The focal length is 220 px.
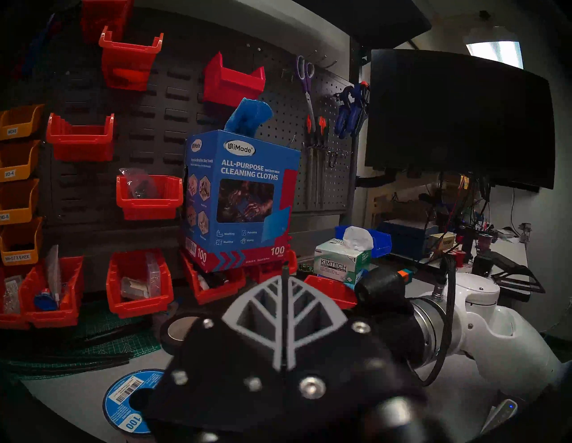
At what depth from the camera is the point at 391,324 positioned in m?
0.19

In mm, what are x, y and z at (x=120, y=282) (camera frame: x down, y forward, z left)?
(115, 378, 316)

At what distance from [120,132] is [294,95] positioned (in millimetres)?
496

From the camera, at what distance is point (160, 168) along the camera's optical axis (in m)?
0.47

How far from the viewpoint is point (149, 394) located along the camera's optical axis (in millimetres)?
199

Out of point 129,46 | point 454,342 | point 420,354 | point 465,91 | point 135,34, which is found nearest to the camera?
point 420,354

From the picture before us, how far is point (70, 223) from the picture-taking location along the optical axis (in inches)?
14.87

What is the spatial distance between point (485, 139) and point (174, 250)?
0.87m

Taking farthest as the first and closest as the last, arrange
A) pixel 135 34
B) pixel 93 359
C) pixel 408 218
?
pixel 408 218
pixel 135 34
pixel 93 359

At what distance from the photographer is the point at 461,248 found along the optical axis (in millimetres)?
1042

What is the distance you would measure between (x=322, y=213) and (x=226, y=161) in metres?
0.53

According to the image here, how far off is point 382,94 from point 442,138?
21.1cm

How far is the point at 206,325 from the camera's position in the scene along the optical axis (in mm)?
77

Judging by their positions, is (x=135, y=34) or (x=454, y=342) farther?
(x=135, y=34)

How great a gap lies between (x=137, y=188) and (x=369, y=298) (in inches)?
15.21

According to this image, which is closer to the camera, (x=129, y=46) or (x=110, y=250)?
(x=129, y=46)

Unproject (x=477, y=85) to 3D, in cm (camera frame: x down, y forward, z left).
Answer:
(-38.6, 47.5, -54.0)

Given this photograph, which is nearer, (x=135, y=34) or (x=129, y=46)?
(x=129, y=46)

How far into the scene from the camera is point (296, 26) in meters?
0.71

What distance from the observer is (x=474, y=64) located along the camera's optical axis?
46.3 cm

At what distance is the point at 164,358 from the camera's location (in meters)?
0.35

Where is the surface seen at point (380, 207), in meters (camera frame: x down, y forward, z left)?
(-0.081, 1.180, -0.528)

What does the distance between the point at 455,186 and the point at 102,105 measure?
1776 millimetres
